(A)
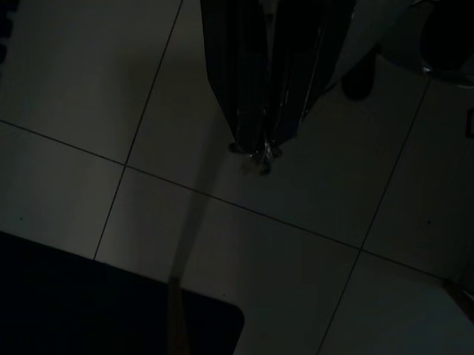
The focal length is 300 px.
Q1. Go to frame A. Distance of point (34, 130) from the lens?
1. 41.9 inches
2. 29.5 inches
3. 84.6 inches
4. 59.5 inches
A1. 2

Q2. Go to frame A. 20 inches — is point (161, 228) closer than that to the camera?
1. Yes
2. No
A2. 2

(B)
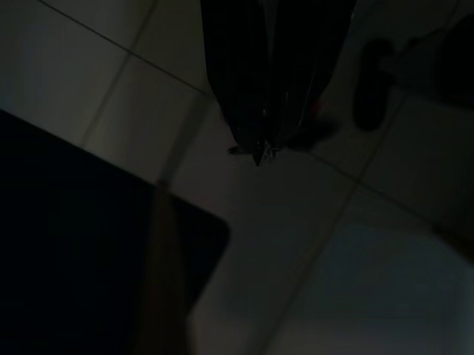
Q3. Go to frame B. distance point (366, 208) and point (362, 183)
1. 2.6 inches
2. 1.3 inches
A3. 1

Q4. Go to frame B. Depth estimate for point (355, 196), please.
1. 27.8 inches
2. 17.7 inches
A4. 1

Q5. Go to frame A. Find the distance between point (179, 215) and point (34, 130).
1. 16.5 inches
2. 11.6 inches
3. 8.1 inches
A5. 1

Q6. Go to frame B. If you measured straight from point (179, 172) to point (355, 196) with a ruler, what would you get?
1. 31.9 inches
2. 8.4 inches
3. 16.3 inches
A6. 3

